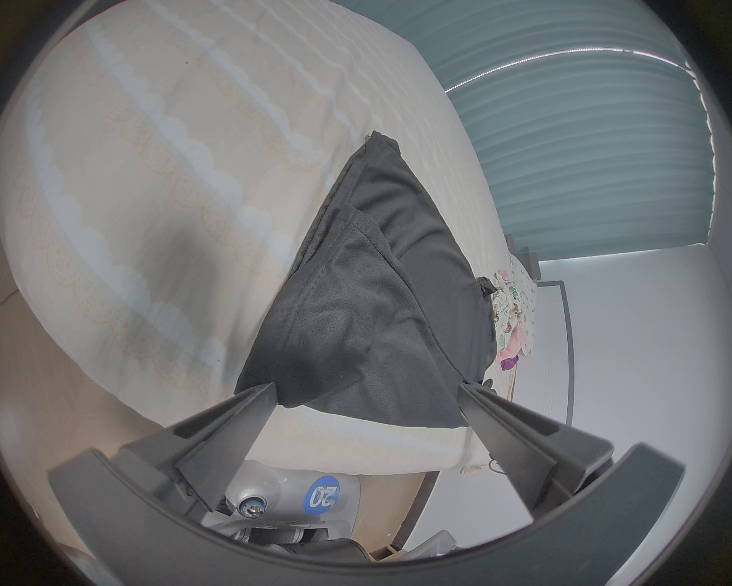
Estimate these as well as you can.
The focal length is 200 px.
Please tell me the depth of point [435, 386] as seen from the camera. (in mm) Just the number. 234
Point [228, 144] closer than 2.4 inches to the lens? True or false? false
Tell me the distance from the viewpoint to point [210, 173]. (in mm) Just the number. 88
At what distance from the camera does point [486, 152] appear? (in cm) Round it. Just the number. 114
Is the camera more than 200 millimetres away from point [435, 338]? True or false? true
